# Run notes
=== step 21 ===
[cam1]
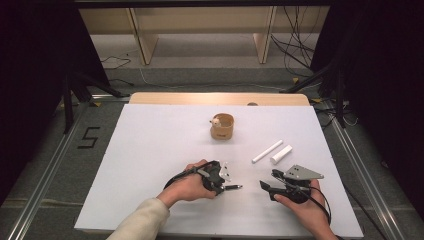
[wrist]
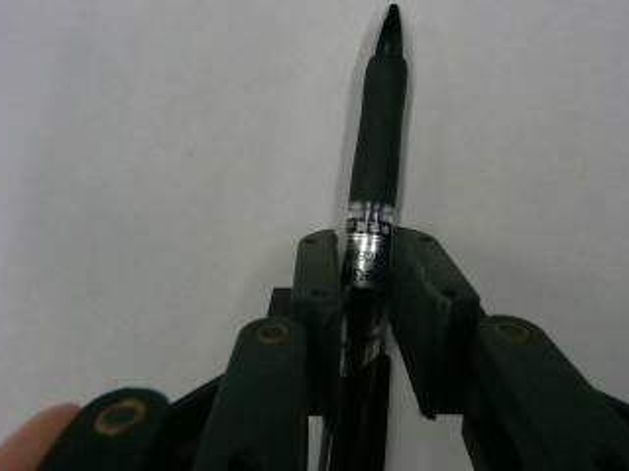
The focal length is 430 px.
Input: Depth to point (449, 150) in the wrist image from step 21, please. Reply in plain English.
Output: Roughly 4.5 inches.
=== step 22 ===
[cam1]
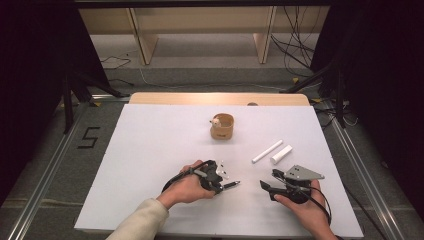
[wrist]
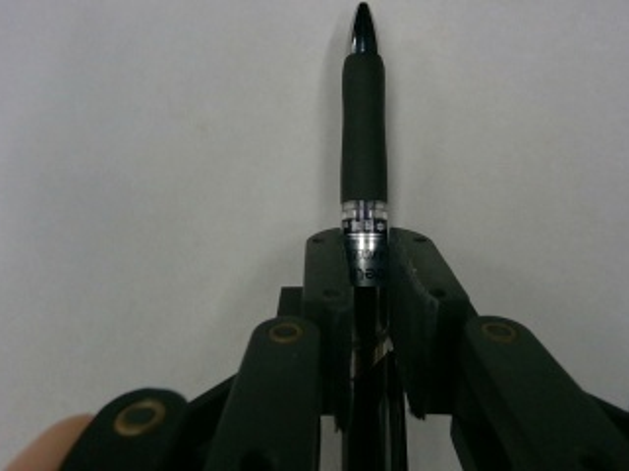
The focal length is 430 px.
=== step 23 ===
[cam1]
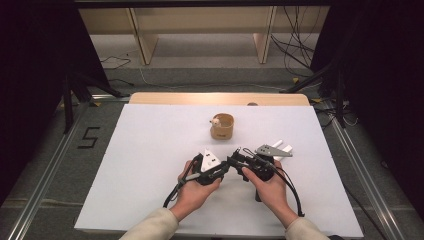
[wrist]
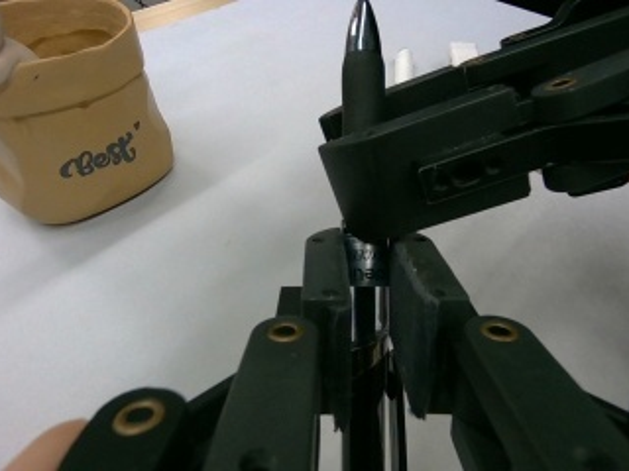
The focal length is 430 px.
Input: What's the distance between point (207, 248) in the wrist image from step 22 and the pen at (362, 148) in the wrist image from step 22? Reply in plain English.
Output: It comes to 2.1 inches.
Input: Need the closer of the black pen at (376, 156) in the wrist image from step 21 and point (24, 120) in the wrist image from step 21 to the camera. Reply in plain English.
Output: The black pen at (376, 156) in the wrist image from step 21, by the look of it.
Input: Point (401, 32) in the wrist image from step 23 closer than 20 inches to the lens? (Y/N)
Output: Y
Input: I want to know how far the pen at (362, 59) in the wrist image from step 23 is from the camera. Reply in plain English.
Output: It's 3.9 inches away.
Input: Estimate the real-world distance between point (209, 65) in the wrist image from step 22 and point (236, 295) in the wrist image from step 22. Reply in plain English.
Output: 2.7 inches
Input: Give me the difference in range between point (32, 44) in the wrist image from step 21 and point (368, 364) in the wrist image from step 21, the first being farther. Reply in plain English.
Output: By about 1.8 inches.
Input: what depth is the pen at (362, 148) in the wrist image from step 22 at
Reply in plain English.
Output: Looks like 3.7 inches.
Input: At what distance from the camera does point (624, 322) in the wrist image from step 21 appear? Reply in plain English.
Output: Depth: 4.0 inches.
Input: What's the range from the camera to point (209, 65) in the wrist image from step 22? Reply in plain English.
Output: About 5.0 inches.
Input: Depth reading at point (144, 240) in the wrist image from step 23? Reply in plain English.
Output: It's about 8.0 inches away.
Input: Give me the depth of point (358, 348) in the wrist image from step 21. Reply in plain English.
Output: It's 3.5 inches away.
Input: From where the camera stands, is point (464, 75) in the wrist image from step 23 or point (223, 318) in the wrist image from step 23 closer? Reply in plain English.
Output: point (464, 75) in the wrist image from step 23
